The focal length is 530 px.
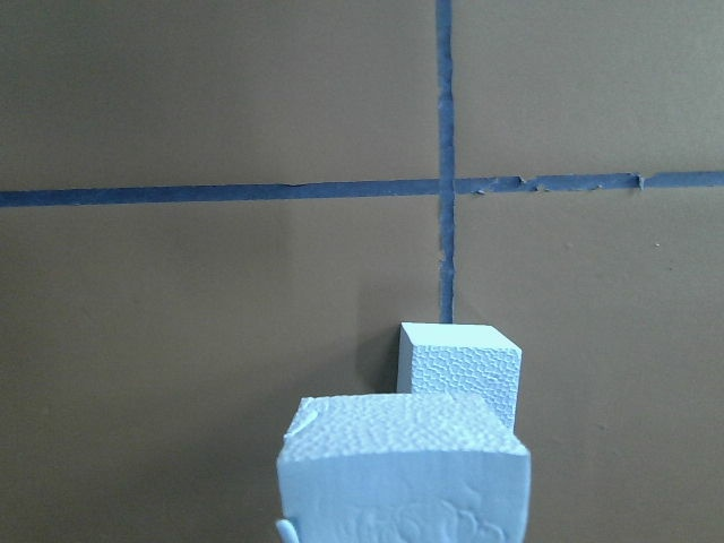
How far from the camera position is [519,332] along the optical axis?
0.348 metres

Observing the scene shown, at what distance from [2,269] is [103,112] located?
117 millimetres

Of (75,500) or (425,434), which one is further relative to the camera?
(75,500)

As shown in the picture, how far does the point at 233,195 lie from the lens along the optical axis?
329 mm

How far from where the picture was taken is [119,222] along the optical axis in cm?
32.7

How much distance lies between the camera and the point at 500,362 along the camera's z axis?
284mm

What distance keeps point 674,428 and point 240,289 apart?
1.012ft

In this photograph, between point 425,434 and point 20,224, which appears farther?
point 20,224

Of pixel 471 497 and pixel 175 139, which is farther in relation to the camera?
pixel 175 139

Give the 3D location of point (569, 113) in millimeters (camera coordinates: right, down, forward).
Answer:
(132, -103, 335)

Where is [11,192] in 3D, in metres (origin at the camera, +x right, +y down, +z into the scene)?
(-0.215, -0.050, 0.322)

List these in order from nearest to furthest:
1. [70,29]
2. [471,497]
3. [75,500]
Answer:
[471,497] → [70,29] → [75,500]

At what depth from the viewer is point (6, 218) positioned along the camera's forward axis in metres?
0.323

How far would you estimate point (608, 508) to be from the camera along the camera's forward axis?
363 millimetres

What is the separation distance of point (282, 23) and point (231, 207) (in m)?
0.116

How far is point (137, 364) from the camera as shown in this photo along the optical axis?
0.337 meters

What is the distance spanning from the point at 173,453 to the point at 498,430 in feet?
0.848

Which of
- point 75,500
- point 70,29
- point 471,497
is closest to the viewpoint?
point 471,497

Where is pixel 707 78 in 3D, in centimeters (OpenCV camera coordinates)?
(22.2, -12.6, 33.7)

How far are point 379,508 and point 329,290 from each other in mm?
202

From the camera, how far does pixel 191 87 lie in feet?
1.054

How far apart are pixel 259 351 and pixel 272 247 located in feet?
0.223

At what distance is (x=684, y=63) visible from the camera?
1.100ft
